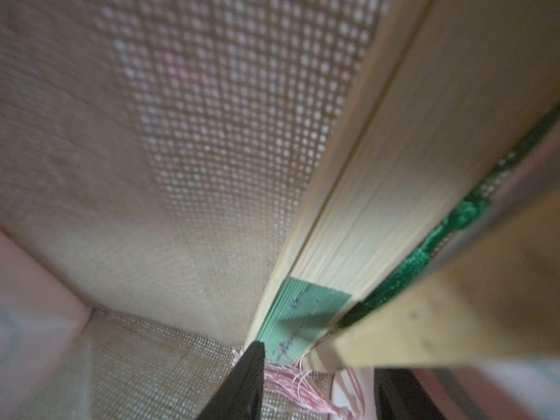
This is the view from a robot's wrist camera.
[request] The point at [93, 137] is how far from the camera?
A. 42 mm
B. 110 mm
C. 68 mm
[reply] C. 68 mm
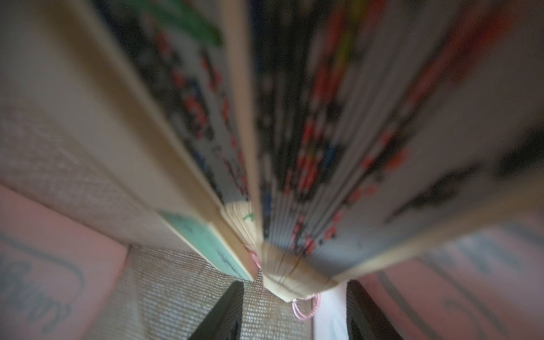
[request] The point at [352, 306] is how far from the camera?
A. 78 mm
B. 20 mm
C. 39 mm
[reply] A. 78 mm
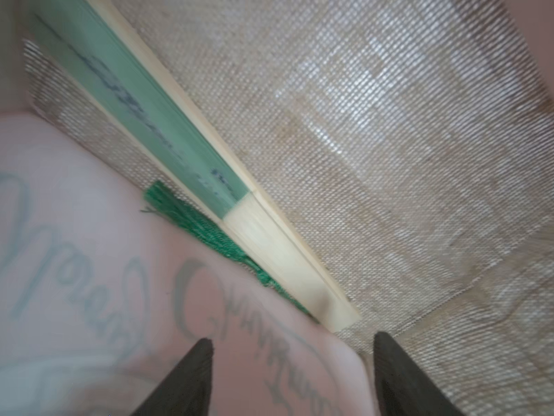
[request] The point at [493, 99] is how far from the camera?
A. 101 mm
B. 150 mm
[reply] A. 101 mm
